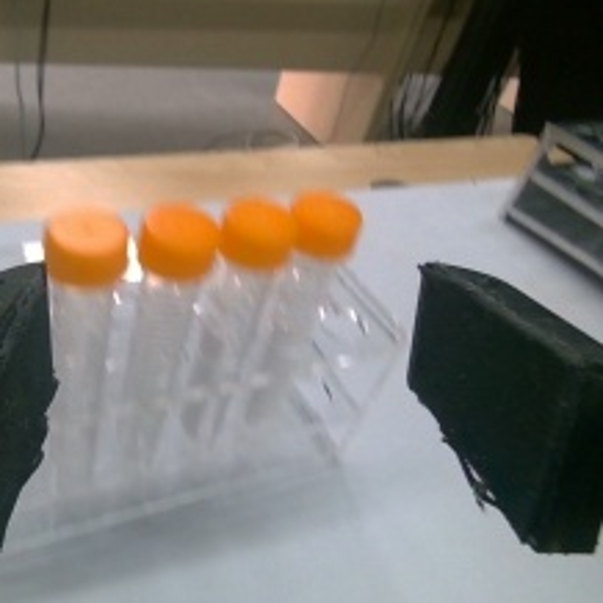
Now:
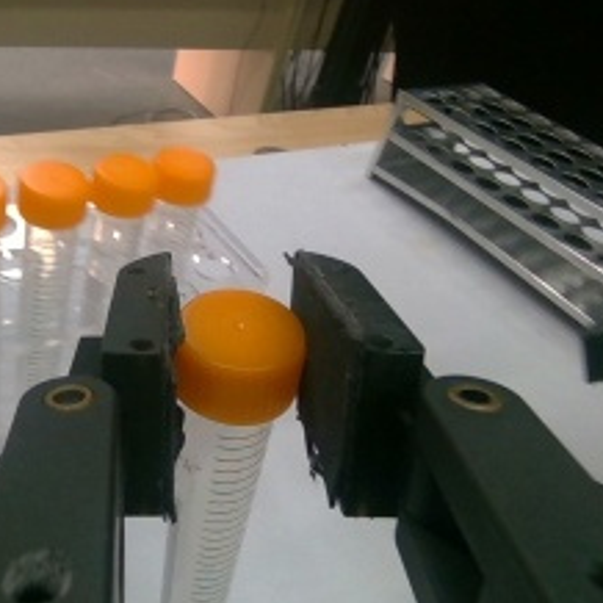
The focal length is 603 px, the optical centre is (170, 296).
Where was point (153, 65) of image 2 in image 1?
[255, 86]
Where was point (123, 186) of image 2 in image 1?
[256, 237]
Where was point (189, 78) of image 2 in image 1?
[292, 101]
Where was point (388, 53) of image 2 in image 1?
[511, 79]
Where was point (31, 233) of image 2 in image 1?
[148, 280]
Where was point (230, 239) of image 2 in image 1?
[359, 289]
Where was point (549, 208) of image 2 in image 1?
out of view
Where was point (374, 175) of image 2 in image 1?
[509, 217]
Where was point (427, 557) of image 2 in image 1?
on the gripper
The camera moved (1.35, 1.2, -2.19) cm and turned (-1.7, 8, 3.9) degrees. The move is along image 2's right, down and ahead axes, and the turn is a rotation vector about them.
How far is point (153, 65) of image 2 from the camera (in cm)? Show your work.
Match in image 1: (255, 86)
Lens distortion: small
With the camera's turn undone = (255, 86) rotated by (1.7, -8, -3.9) degrees = (156, 65)
Shift in x = 156 - 153 = 3 px, too small to triangulate
Depth by eye ~ 245.6 cm
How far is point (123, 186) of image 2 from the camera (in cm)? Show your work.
Match in image 1: (256, 237)
Lens distortion: small
With the camera's turn undone = (256, 237) rotated by (1.7, -8, -3.9) degrees = (167, 217)
Shift in x = 167 - 123 = 44 px
Pixels from centre = 167 - 170 = -3 px
Depth = (focal length * move right - pixels from centre * move ahead) / shift = (603 * 1.35 - (-3) * (-2.19)) / 44 = (814.05 - 6.57) / 44 = 807.48 / 44 = 18.4 cm
